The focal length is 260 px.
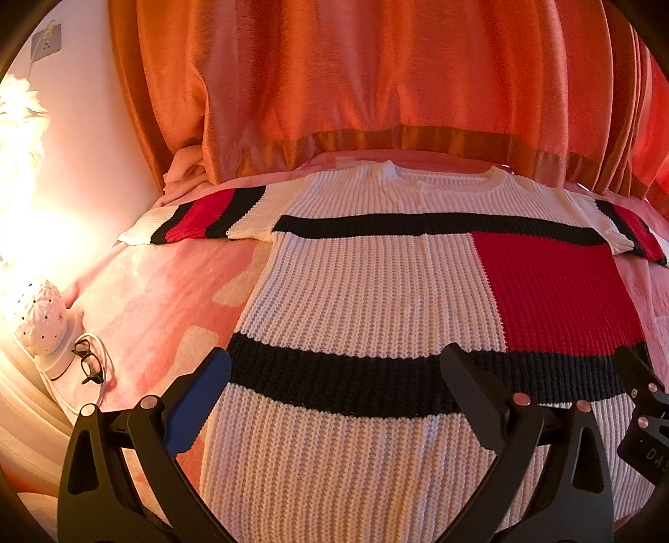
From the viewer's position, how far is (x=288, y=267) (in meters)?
0.265

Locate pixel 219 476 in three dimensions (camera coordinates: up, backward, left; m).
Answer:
(-0.137, -0.124, 0.078)

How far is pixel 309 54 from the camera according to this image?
31.3 cm

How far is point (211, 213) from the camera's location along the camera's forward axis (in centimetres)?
39.3

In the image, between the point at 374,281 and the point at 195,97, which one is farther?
the point at 195,97

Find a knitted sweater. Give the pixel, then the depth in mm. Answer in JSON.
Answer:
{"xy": [367, 293], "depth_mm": 232}

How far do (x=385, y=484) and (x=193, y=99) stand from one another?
561mm

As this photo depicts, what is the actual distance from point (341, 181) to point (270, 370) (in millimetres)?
324

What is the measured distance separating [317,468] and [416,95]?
1.746 feet

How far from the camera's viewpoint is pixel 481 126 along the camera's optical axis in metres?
0.384

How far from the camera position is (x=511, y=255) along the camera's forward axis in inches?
9.40

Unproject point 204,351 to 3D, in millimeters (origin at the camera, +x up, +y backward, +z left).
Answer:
(-68, -206, 116)

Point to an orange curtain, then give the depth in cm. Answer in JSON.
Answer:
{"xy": [376, 82], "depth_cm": 36.5}

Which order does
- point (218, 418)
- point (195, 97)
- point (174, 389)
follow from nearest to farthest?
point (174, 389), point (218, 418), point (195, 97)

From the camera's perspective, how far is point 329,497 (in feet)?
0.373

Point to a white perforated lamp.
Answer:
(41, 317)

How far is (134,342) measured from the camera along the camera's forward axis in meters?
0.220

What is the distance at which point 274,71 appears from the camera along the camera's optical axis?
348mm

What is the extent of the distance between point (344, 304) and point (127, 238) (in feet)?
1.595

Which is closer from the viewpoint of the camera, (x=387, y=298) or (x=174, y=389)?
(x=174, y=389)
